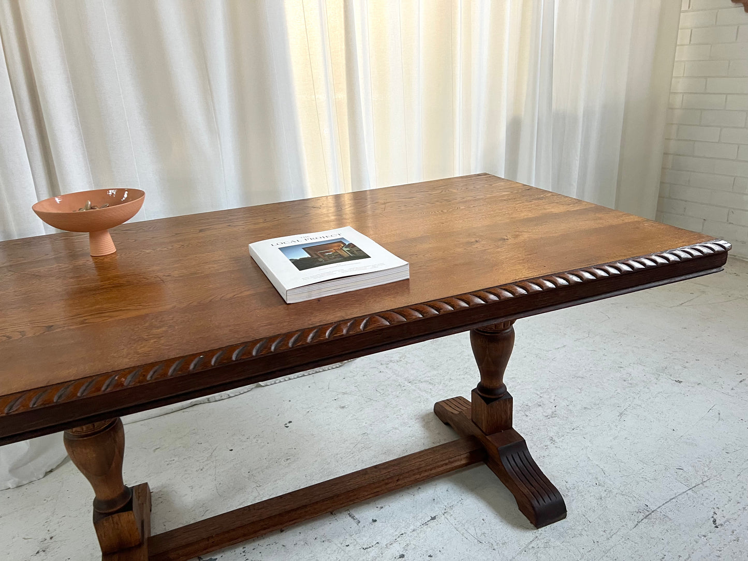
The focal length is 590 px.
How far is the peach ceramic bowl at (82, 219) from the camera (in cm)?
127.0
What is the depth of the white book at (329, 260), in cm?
111.8
